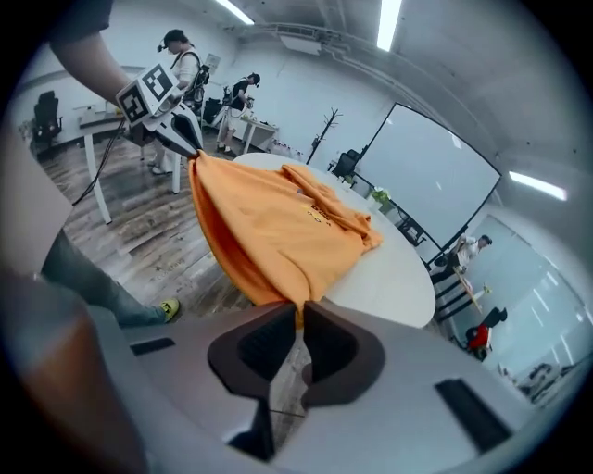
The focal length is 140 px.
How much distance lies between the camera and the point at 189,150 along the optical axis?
0.205 metres

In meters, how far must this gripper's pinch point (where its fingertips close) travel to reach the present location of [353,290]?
0.153

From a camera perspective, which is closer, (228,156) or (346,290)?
(346,290)

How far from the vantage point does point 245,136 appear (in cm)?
332.6

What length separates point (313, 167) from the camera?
10.419ft

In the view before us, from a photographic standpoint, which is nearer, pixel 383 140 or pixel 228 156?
pixel 383 140

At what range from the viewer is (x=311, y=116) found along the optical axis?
2675 mm

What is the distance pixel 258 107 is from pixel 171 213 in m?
3.802

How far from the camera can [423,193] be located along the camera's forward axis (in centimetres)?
99.5

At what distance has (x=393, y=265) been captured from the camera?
378 millimetres

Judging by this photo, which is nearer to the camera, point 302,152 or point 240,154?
point 240,154

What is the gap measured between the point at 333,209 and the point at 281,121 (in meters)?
3.827

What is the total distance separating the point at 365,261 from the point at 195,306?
88.2 cm

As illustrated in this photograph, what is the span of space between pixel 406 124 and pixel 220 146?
3122 millimetres

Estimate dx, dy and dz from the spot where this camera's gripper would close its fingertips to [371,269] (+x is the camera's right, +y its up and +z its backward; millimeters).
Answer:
(166, -28, -187)

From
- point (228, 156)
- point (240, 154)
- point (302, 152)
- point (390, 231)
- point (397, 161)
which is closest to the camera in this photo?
point (390, 231)

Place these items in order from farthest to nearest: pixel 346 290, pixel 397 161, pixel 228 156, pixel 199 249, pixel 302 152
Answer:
pixel 302 152, pixel 228 156, pixel 397 161, pixel 199 249, pixel 346 290

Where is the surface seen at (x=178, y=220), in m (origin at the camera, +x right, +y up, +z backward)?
(-1.030, 0.114, -0.945)

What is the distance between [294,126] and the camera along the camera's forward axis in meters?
2.895

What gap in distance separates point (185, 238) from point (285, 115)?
360.7cm

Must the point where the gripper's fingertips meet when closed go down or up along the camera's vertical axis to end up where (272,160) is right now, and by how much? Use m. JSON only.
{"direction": "up", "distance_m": 0.393}

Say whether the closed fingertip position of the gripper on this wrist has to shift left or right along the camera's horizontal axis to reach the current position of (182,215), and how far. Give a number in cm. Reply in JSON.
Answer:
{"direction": "left", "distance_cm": 103.8}

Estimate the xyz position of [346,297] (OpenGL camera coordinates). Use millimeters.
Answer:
(69, -98, -199)

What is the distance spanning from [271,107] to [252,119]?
0.812 metres

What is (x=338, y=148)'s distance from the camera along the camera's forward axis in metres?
2.815

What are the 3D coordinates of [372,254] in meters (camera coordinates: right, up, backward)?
(0.194, -0.054, -0.356)

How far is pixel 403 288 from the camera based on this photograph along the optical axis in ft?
1.003
